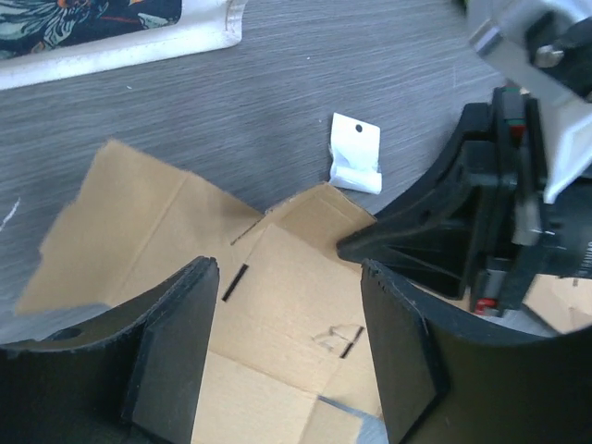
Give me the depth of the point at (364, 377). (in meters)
0.302 m

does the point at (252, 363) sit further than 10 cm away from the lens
yes

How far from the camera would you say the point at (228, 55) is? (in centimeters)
28.7 cm

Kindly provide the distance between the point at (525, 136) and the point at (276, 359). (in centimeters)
21.4 cm

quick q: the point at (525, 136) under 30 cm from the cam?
yes

